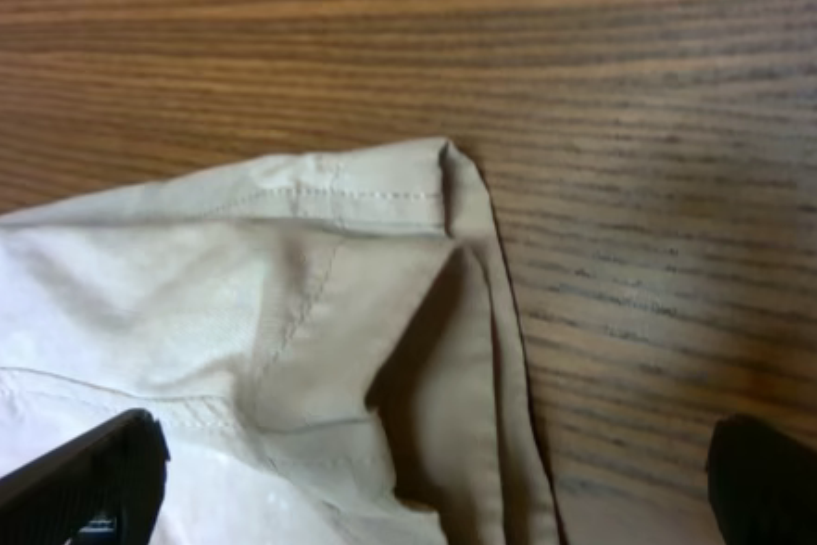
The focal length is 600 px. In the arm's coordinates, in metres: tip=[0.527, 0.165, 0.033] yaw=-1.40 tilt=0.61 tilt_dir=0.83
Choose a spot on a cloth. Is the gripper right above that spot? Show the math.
Cloth: at (369, 468)
Spot straight below the gripper: (507, 391)
Gap right in the image ≈ -0.024 m
Gap up in the image ≈ -0.013 m
Image right, in the arm's axes = (cos(yaw), sin(yaw)) = (cos(-1.40), sin(-1.40)) = (0.170, -0.985)
Image up, in the arm's axes = (-sin(yaw), cos(yaw)) = (0.985, 0.170)
Move = gap right · image right + gap up · image up = -0.024 · (0.170, -0.985) + (-0.013) · (0.985, 0.170) = (-0.017, 0.021) m
Goal = tip + move = (0.527, 0.165) + (-0.017, 0.021) = (0.510, 0.186) m
Length of the move = √((-0.017)² + 0.021²) = 0.027 m
Lined up (within 0.02 m)? 0.027 ≥ 0.02, so no
